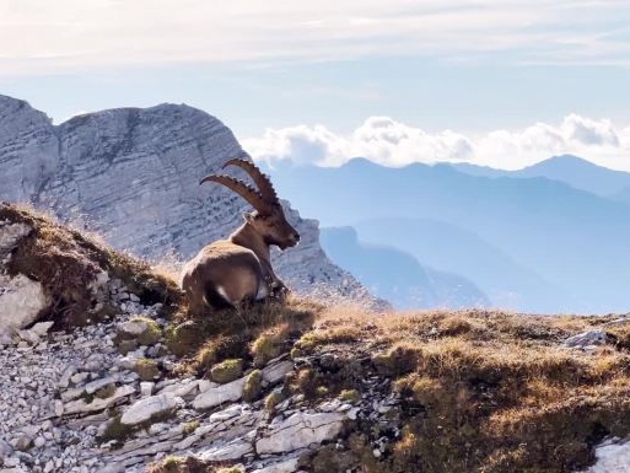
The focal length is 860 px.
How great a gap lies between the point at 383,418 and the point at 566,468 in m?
2.68

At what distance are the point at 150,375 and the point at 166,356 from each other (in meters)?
0.75

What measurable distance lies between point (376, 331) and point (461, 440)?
3.94 m

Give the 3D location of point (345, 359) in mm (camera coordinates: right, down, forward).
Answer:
(486, 1944, 13682)

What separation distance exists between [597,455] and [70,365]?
30.4 feet

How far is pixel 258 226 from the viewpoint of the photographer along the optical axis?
21.2m

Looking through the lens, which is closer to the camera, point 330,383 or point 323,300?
point 330,383

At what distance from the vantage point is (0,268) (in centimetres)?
1722

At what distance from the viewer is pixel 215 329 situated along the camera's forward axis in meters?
16.4

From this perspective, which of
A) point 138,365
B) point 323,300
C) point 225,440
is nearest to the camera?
point 225,440

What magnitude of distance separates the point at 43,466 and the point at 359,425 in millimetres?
4922

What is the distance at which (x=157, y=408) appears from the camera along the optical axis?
45.8 feet

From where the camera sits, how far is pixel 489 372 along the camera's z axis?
40.5 feet

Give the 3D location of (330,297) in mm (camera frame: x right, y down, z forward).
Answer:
(351, 1348, 18966)

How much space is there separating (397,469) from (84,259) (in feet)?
30.1

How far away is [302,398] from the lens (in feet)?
42.7

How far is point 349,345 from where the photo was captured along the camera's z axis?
564 inches

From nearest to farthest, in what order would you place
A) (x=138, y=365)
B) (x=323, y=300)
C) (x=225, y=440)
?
(x=225, y=440) < (x=138, y=365) < (x=323, y=300)

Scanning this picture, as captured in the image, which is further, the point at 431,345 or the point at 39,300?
the point at 39,300

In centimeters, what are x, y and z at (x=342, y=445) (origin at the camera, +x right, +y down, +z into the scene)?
(37, 284, 1178)

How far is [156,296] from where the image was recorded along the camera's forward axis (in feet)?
59.8

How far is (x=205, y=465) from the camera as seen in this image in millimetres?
12180

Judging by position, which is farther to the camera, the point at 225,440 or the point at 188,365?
the point at 188,365
